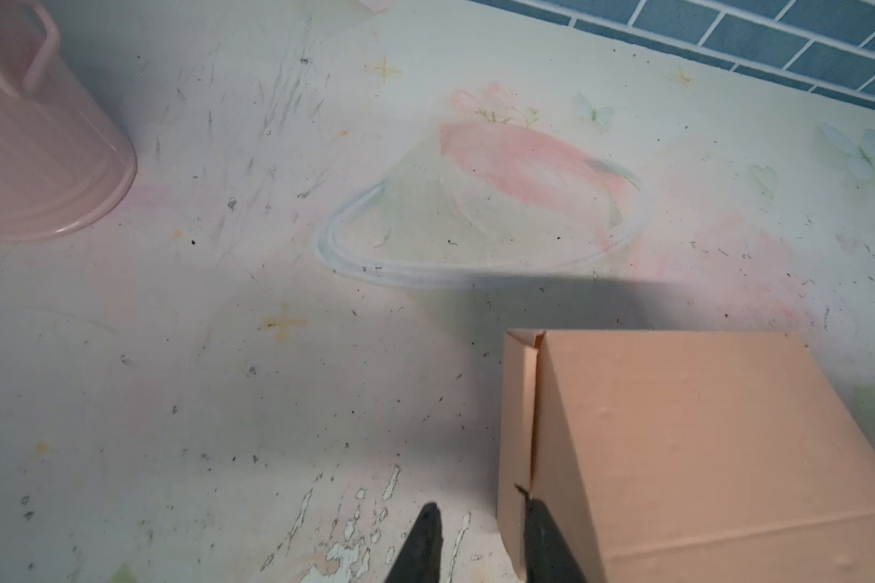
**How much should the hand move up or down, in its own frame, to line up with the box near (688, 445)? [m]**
down: 0.021 m

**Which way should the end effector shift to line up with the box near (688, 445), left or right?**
right

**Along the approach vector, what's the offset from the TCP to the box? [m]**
0.042 m

